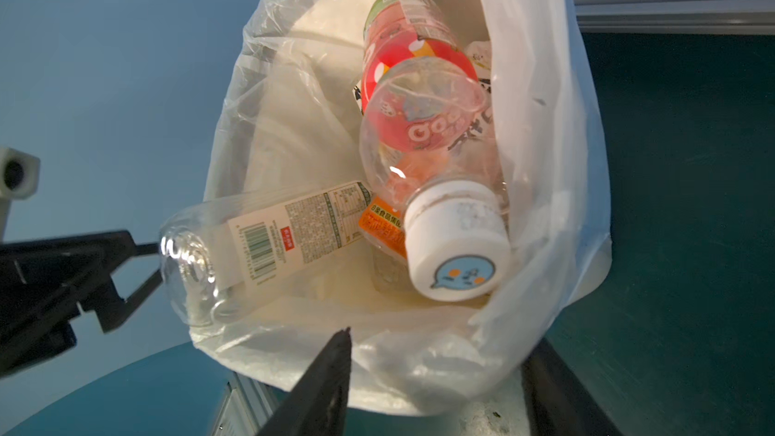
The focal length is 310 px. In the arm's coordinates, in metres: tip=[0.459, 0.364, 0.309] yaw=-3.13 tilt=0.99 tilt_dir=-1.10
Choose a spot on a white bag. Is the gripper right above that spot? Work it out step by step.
White bag: at (304, 20)
Going straight down, the gripper lands at: (588, 328)
Error right in the picture ≈ -0.124 m
Error up in the picture ≈ 0.208 m
Picture right, in the arm's axes = (cos(yaw), sin(yaw)) = (cos(-3.13), sin(-3.13)) = (-1.000, -0.012)
Picture up, in the arm's axes = (-sin(yaw), cos(yaw)) = (0.012, -1.000)
Move = error right * picture right + error up * picture up = -0.124 * (-1.000, -0.012) + 0.208 * (0.012, -1.000) = (0.126, -0.207) m
Goal = tip + move = (0.459, 0.364) + (0.126, -0.207) = (0.585, 0.157) m
Distance to move = sqrt(0.126^2 + (-0.207)^2) = 0.242 m
Lined up (within 0.02 m)? 0.242 >= 0.02, so no
